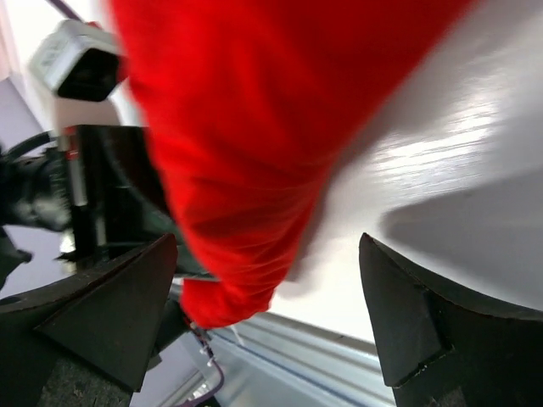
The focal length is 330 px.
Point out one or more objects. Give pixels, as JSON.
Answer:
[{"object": "red t-shirt", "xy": [255, 128]}]

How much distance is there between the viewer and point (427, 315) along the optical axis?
0.081 metres

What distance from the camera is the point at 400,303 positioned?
98 millimetres

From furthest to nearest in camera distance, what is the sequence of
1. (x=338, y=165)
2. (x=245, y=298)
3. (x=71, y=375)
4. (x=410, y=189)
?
(x=245, y=298), (x=338, y=165), (x=410, y=189), (x=71, y=375)

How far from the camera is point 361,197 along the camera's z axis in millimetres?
148

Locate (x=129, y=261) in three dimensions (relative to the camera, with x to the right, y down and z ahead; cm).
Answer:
(-4.9, 2.0, 10.9)

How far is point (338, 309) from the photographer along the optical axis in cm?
21.2

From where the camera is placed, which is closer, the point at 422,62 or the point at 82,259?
the point at 422,62

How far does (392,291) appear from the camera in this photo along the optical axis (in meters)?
0.105

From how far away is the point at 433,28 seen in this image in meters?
0.091

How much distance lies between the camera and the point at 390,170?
0.130 metres

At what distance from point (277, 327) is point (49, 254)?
67.2 cm

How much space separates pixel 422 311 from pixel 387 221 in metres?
0.066

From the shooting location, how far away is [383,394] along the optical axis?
22.3 centimetres

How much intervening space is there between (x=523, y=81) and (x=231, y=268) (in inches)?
5.56

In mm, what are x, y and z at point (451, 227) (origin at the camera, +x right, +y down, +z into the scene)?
(65, 10, 123)

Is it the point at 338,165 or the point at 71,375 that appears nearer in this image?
the point at 71,375

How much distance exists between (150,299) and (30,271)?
0.779 metres
